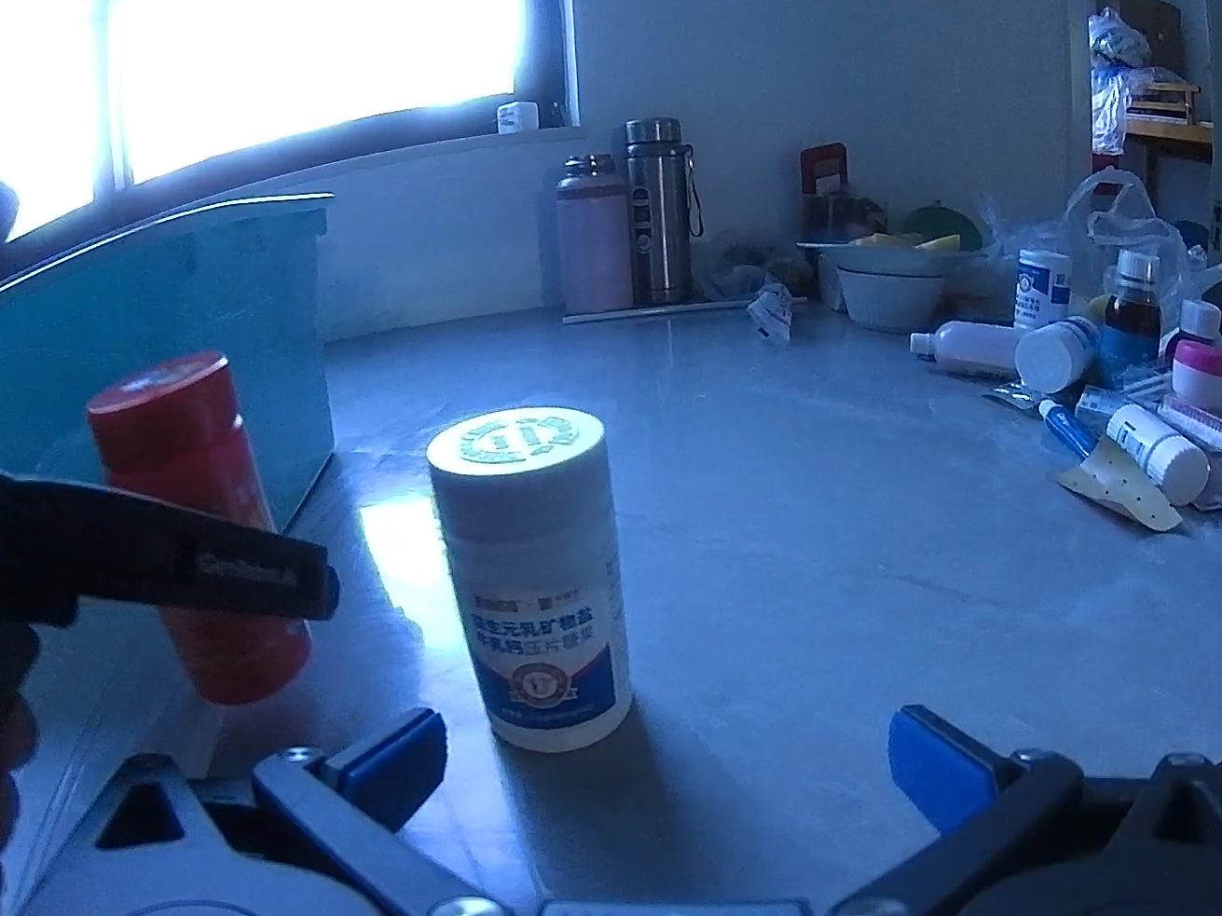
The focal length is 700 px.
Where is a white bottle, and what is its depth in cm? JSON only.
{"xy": [532, 574], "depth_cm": 16.8}
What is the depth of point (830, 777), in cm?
18.6
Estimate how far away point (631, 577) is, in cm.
28.4
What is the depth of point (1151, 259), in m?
0.379
